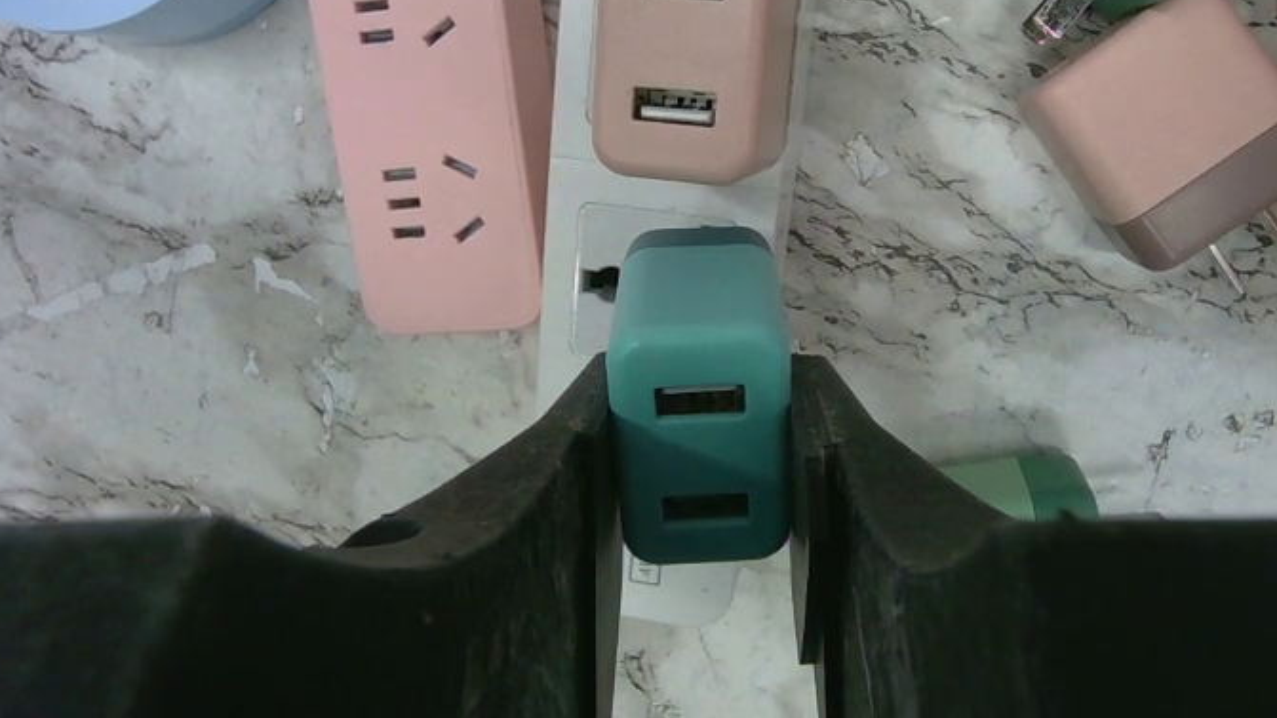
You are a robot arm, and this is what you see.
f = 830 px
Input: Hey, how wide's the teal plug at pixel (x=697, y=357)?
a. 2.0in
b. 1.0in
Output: b. 1.0in
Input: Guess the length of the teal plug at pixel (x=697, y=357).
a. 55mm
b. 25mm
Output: a. 55mm
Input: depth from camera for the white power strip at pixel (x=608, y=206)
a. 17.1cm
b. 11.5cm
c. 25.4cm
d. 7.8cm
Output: a. 17.1cm
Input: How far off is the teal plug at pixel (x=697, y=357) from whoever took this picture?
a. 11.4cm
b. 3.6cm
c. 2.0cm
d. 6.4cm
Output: a. 11.4cm
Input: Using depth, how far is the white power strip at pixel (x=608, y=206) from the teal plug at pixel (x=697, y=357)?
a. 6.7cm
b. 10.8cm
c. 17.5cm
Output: a. 6.7cm
